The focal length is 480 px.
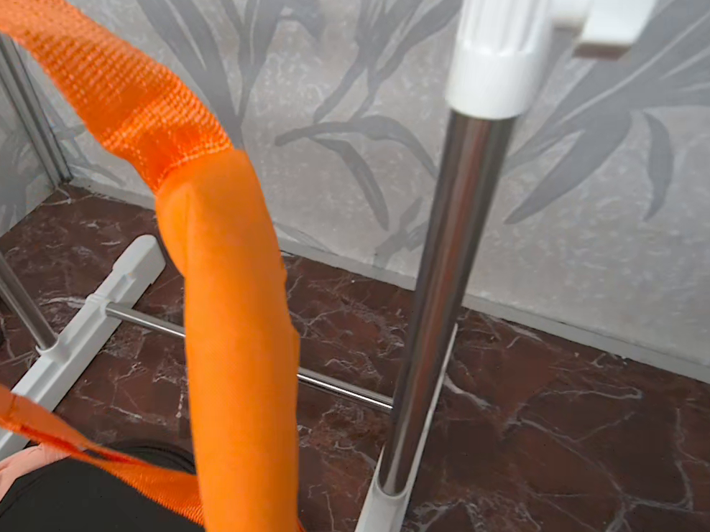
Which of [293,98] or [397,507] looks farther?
[293,98]

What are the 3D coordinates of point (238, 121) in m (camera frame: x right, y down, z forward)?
(-0.152, -0.169, 0.613)

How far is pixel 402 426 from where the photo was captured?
0.320m

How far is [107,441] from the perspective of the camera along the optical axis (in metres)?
0.456

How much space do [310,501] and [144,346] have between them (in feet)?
0.868

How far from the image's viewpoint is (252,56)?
55.4cm

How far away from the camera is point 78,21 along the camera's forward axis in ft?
0.317

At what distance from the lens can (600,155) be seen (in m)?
0.496

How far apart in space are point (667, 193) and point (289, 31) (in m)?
0.380

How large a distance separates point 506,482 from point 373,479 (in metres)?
0.127

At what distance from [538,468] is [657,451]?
0.107 m

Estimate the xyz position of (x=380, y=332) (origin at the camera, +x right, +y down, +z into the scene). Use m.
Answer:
(0.024, 0.073, 0.570)

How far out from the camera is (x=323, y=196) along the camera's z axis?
0.637 m

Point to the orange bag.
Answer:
(243, 365)

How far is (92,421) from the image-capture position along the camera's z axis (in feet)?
1.541

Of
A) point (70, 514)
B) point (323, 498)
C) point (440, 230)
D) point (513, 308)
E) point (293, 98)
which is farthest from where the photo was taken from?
point (513, 308)

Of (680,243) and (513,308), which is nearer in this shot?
(680,243)

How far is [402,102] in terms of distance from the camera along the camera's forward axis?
529mm
